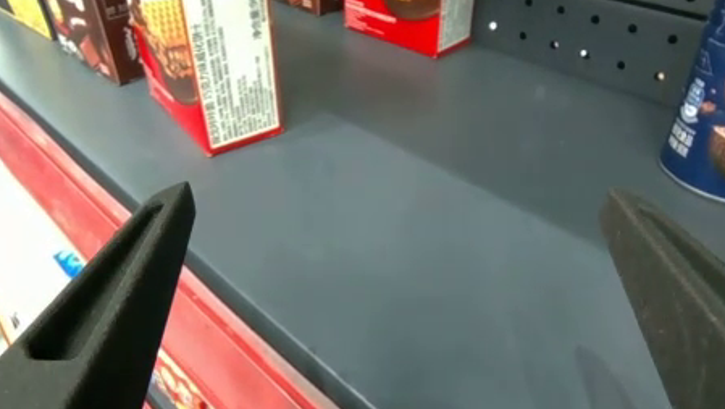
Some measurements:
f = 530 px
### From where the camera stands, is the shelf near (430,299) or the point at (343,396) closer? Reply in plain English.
The point at (343,396) is nearer.

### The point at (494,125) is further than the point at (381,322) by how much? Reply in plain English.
by 120 mm

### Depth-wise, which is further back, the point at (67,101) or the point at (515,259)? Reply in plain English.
Probably the point at (67,101).

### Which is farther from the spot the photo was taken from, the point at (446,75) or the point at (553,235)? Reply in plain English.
The point at (446,75), it's more distant.

